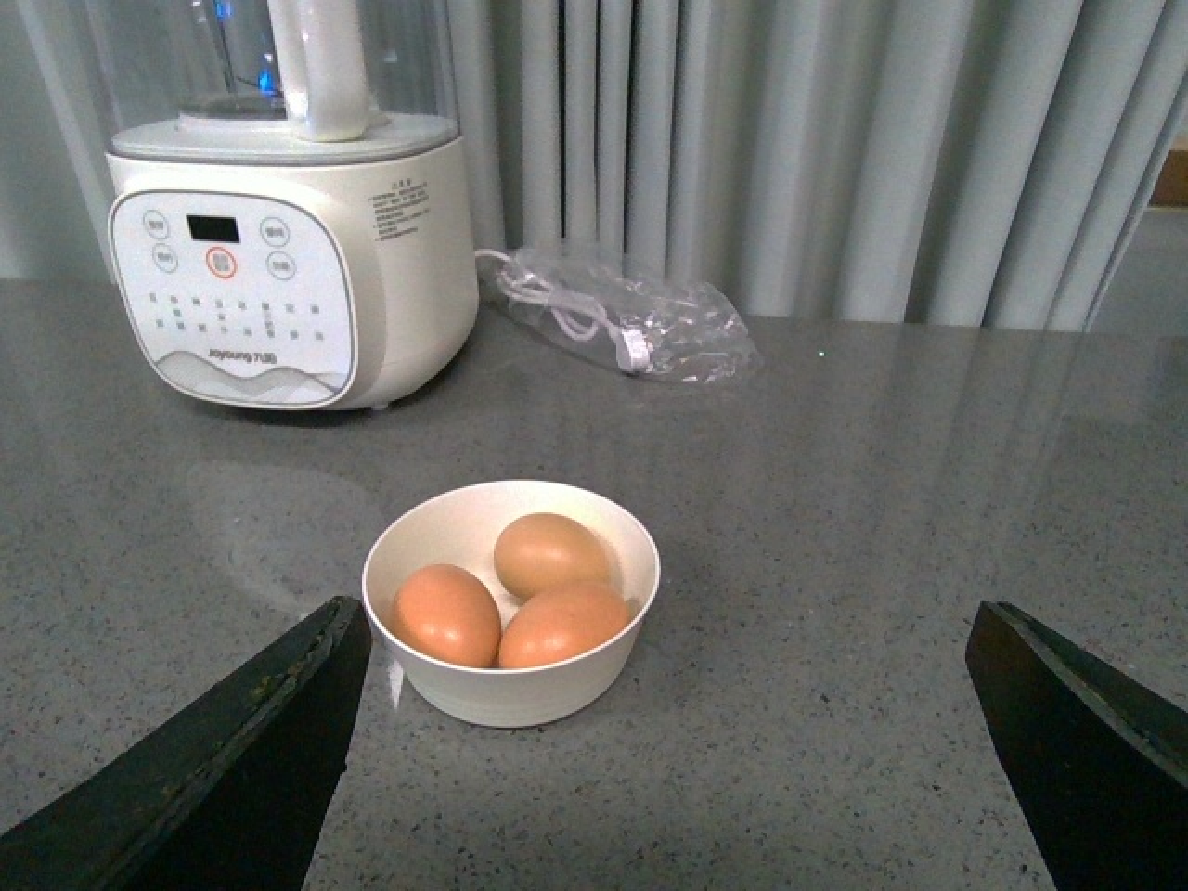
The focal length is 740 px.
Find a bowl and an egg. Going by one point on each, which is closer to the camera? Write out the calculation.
Bowl: pixel (455, 528), depth ≈ 34.3 cm
Egg: pixel (442, 613), depth ≈ 28.3 cm
Depths: 28.3 < 34.3
Closer to the camera: egg
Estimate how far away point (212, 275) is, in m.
0.430
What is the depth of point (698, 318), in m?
0.578
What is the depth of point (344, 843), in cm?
24.8
